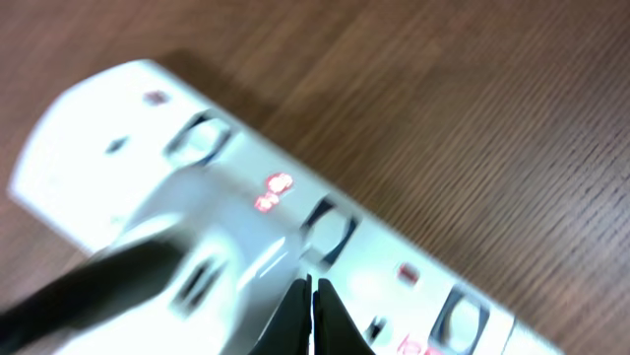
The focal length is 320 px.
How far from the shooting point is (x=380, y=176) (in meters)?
0.13

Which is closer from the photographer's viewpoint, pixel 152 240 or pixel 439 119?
pixel 152 240

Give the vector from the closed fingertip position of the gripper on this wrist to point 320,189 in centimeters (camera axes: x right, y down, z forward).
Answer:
(0.3, -3.0, 1.9)

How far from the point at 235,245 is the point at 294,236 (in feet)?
0.06

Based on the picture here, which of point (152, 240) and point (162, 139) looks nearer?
point (152, 240)

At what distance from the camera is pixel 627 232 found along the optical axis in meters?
0.12

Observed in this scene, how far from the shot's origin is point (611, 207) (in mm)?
120

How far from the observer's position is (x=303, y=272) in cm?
10.4

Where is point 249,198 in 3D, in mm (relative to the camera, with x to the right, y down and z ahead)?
(-16, 6, 82)

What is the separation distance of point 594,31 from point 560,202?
0.219 feet

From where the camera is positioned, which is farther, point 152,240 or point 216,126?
point 216,126

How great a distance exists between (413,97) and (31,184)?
0.478 ft

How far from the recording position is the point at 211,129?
11.4cm

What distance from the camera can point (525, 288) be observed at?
0.12 m

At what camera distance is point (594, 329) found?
121 millimetres

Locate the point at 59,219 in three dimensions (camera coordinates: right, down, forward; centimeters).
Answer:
(-9.0, 1.5, 11.3)

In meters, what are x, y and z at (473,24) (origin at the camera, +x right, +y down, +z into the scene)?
(0.064, -0.060, 0.125)

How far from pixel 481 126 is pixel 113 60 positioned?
0.509 feet

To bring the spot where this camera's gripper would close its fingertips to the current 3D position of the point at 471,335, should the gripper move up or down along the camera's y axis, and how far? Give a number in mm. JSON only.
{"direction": "down", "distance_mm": 18}

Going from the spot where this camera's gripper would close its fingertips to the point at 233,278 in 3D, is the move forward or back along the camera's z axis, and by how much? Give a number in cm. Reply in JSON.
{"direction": "back", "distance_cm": 2.1}

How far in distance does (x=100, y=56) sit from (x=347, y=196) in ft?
0.40

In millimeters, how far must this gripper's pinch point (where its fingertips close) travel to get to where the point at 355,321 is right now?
21

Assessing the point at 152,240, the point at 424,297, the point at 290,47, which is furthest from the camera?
the point at 290,47

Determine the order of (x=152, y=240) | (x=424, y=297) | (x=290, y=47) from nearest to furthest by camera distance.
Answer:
1. (x=152, y=240)
2. (x=424, y=297)
3. (x=290, y=47)

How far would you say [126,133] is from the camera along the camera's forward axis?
0.11 m

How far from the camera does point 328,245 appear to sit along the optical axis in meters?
0.11

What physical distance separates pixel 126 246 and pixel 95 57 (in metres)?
0.11
